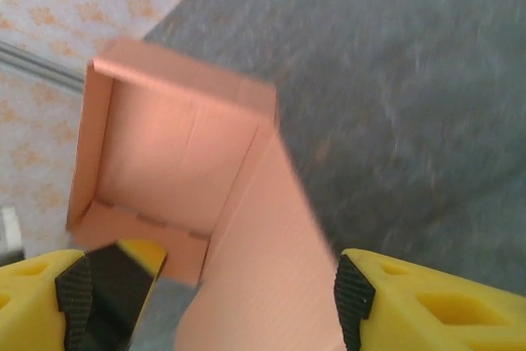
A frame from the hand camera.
Left/right offset of the paper box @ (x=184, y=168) with respect to the end effector? Report lengths in cm.
Left: 1.8 centimetres.
How far forward along the gripper's pointing direction does the paper box sit relative to the gripper's fingertips?
A. 16.3 centimetres
B. 7.8 centimetres
A
